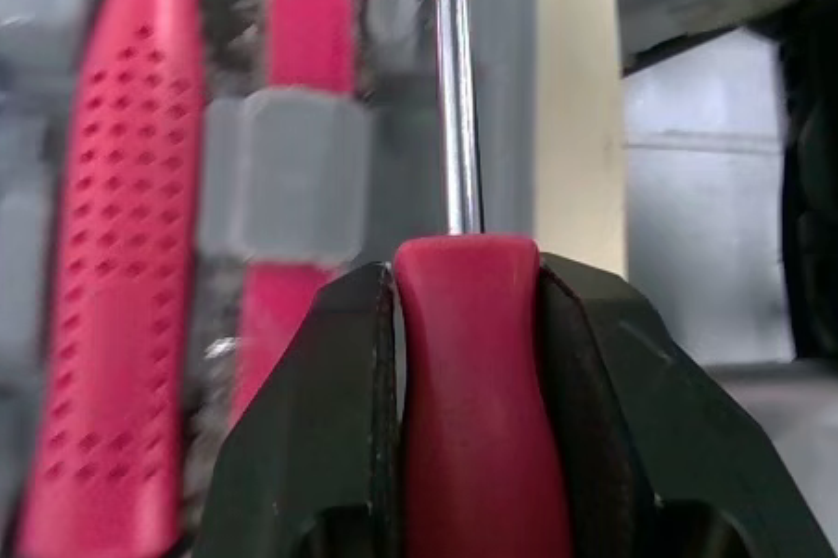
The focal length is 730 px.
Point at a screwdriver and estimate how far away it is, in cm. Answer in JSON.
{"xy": [101, 519], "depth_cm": 10.9}
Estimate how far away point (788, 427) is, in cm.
23.2
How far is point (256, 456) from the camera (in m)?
0.06
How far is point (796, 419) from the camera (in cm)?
23.3
